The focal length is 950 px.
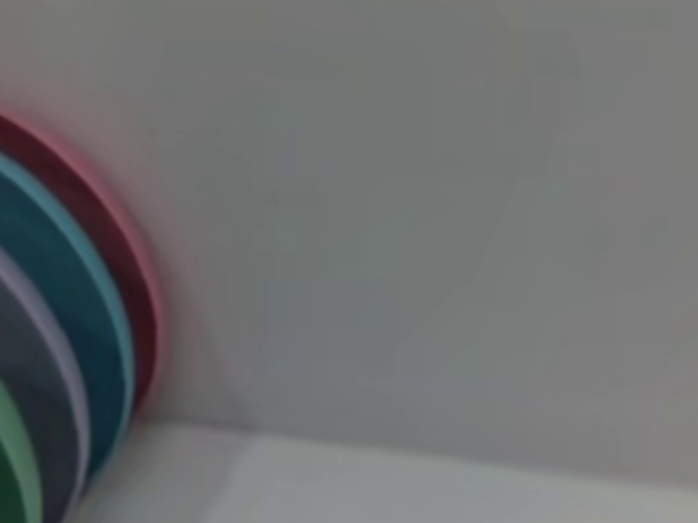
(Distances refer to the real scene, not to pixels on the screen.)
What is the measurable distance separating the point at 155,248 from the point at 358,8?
14.8 cm

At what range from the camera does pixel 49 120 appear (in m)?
0.401

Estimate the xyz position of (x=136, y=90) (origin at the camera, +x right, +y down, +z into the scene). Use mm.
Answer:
(-85, -68, 384)

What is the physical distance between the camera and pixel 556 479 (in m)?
0.397

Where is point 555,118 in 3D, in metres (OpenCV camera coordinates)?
(0.072, -0.050, 0.330)

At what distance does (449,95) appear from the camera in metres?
0.339

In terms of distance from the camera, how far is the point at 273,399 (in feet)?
1.468

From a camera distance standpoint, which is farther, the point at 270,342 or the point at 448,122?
the point at 270,342

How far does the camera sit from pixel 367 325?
0.406 metres

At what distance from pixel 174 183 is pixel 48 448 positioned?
0.381 feet

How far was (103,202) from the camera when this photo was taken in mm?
395

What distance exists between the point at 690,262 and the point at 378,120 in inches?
4.89

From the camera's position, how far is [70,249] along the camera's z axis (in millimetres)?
371

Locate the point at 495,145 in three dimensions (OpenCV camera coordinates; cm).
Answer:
(5.3, -4.2, 34.3)

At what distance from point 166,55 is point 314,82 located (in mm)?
61

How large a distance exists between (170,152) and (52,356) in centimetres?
9.5

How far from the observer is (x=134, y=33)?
37.1 centimetres

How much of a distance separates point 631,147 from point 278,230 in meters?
0.147

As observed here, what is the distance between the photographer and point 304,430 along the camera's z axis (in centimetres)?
44.9
